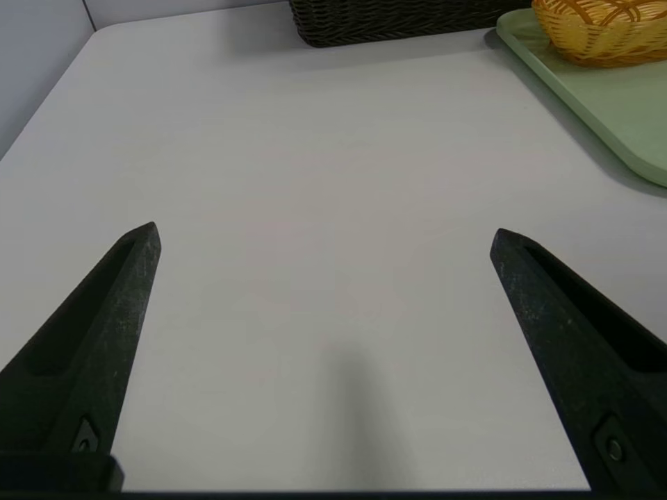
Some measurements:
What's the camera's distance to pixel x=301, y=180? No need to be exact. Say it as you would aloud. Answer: Two hundred eighty-seven millimetres.
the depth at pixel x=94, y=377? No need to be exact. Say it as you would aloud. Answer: Seventy-five millimetres.
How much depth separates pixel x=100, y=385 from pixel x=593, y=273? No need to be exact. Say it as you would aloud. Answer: One hundred forty-seven millimetres.
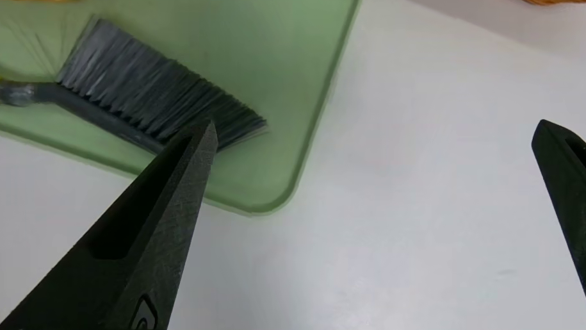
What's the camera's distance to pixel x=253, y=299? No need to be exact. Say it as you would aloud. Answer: Three hundred forty-six millimetres.
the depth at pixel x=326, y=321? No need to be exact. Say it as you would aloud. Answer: Three hundred forty-five millimetres.
